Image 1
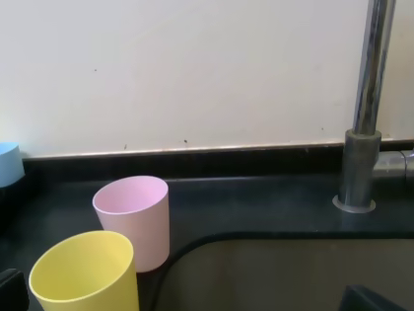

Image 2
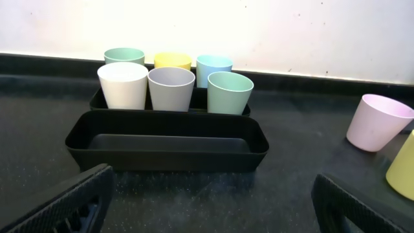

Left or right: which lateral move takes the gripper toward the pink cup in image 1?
Left.
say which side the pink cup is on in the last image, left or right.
Right.
